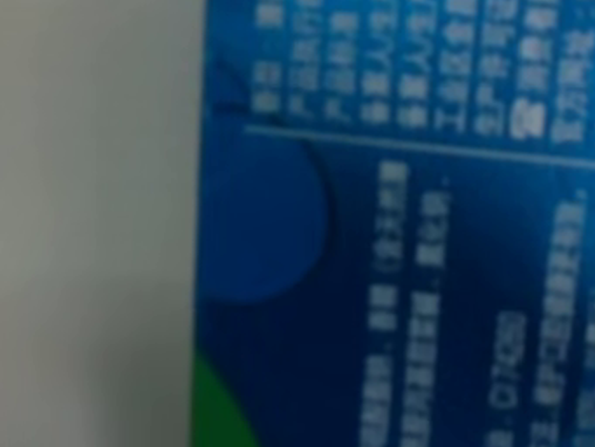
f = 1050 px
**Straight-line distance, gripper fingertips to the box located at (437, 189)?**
Looks like 4.4 cm.

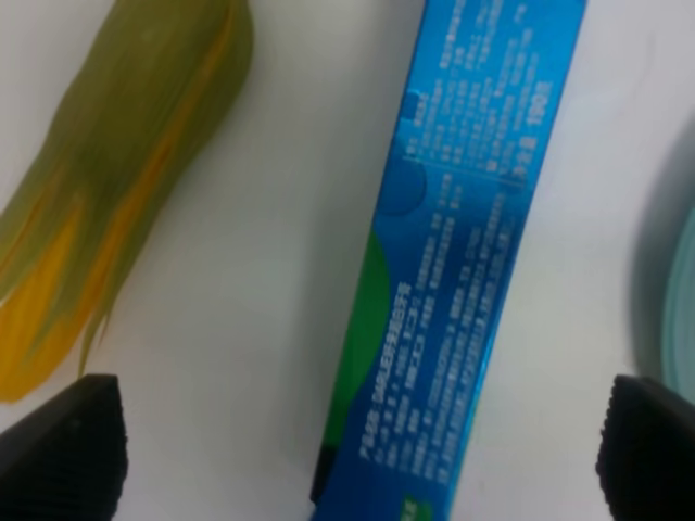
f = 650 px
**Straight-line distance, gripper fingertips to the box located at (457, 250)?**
Looks like 7.1 cm.

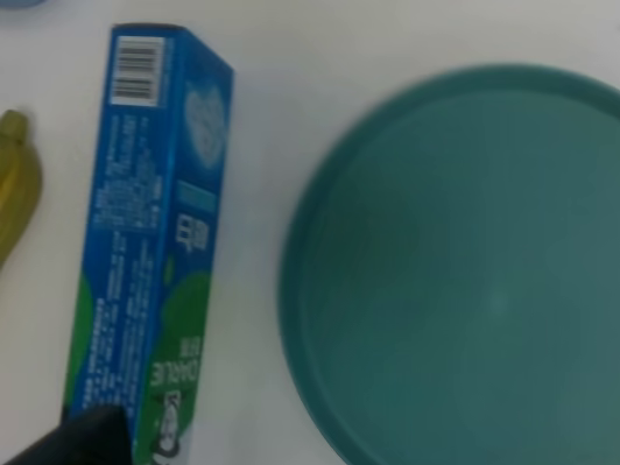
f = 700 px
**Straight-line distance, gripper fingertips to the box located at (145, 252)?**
Looks like 25.5 cm.

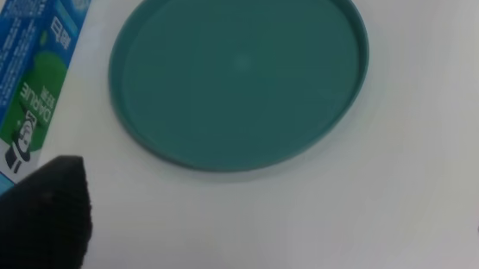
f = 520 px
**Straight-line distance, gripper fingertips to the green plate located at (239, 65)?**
Looks like 34.7 cm.

